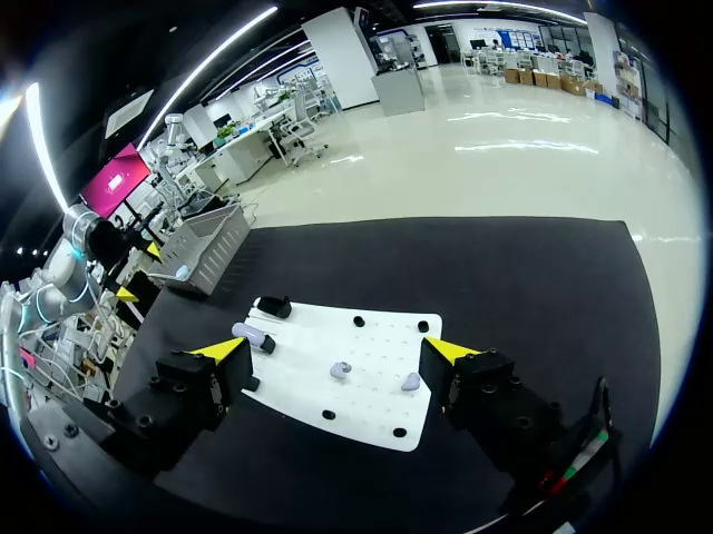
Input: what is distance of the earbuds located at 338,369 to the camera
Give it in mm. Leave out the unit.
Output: 252
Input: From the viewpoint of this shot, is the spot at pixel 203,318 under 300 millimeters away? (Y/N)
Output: N
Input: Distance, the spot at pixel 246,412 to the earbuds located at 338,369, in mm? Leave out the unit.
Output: 151
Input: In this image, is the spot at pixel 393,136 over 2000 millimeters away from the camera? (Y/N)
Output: Y
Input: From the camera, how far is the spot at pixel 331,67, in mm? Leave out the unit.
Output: 3814
